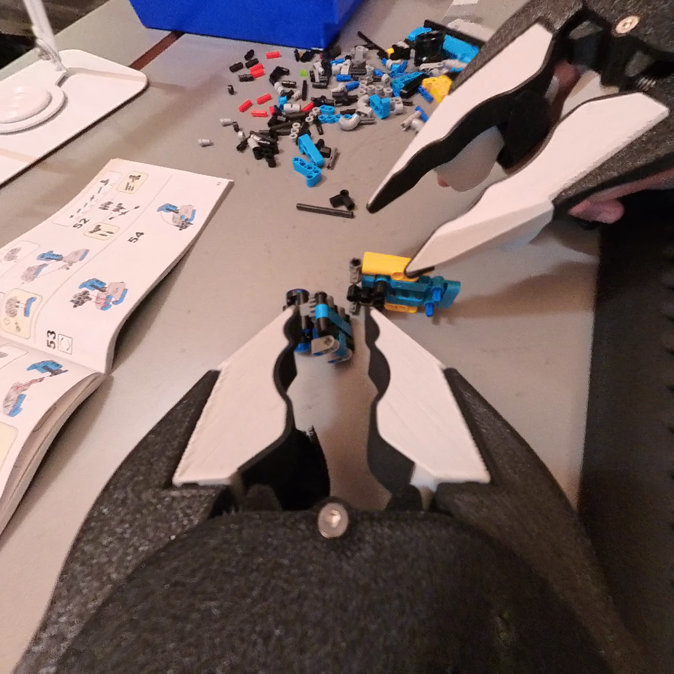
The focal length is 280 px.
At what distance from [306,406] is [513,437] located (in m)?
0.116

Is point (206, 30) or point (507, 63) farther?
point (206, 30)

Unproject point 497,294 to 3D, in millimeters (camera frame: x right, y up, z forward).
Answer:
(109, 29, 191)

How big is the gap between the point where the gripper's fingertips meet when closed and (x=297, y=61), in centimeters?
34.9

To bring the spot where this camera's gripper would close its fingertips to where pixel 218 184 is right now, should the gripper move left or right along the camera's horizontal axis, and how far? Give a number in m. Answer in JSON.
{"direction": "left", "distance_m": 0.102}

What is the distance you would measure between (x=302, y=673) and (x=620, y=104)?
181 mm

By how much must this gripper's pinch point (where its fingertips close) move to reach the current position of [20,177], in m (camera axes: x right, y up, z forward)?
(-0.297, 0.135, 0.113)

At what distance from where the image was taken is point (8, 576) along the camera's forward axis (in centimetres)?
14.0

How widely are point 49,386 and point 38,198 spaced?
20.5 centimetres

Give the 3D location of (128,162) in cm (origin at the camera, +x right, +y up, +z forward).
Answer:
(-19.6, 16.4, 26.6)

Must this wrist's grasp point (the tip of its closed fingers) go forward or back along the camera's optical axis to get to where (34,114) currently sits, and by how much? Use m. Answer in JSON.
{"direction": "forward", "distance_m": 0.139}

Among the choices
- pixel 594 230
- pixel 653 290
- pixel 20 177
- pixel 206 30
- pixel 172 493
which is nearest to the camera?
pixel 172 493

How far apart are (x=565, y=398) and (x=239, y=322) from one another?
0.670 feet

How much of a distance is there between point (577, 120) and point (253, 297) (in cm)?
18.6

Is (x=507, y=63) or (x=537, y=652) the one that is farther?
(x=507, y=63)

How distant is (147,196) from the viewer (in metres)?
0.244

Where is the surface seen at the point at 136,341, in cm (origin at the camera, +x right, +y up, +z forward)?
(-13.5, -0.3, 19.0)

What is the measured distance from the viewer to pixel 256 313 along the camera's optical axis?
0.638ft

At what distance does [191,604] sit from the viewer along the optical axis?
42 millimetres

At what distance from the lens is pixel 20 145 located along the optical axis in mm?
279

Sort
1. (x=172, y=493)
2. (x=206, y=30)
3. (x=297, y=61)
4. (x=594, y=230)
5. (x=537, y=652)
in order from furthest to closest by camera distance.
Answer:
(x=206, y=30), (x=297, y=61), (x=594, y=230), (x=172, y=493), (x=537, y=652)

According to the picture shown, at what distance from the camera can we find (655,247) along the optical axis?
17.7 cm

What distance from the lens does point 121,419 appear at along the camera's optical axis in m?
0.169

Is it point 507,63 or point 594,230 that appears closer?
point 507,63

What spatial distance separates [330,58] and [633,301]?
0.375 meters

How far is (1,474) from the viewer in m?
0.143

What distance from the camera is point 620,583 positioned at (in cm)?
11.7
